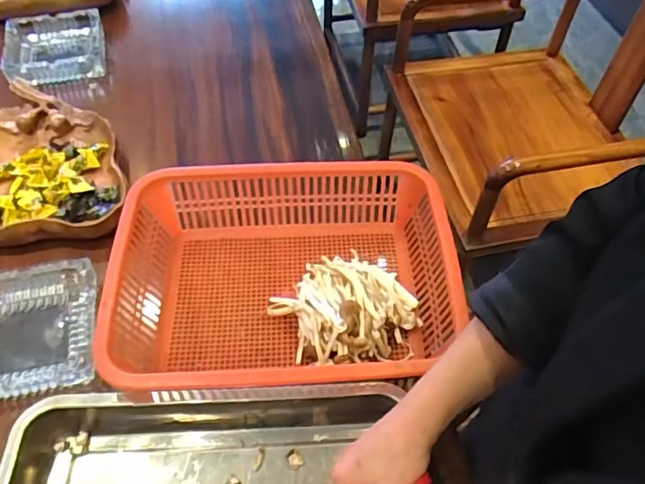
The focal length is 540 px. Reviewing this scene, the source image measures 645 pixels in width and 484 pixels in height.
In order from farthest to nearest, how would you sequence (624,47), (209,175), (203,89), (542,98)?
1. (542,98)
2. (624,47)
3. (203,89)
4. (209,175)

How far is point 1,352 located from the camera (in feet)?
2.058

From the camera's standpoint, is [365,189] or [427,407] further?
[365,189]

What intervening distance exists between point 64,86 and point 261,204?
18.24 inches

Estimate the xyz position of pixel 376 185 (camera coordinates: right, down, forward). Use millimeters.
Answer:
(70, -73, 684)

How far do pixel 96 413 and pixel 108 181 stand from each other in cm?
34.0

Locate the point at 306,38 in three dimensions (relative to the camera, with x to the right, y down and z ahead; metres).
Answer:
(-0.028, -0.360, 0.953)

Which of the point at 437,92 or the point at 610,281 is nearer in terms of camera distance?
the point at 610,281

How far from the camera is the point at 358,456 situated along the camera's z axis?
406 mm

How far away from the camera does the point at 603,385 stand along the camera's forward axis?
0.725 ft

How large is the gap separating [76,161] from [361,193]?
0.393 m

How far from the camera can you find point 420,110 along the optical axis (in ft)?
4.300

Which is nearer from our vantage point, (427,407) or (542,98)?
(427,407)

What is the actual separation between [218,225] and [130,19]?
0.637 m

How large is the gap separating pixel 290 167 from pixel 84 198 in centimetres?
27.9

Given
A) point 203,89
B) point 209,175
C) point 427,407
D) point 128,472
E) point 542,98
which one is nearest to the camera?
point 427,407

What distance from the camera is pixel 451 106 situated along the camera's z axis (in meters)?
1.325

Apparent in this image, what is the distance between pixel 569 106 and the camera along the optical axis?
1337mm

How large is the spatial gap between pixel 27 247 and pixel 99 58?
362mm

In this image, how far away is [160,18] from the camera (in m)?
1.208

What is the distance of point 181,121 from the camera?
35.65 inches

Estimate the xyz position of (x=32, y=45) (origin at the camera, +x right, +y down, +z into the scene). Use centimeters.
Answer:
(-50.5, -34.2, 95.9)

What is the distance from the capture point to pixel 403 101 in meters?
1.334
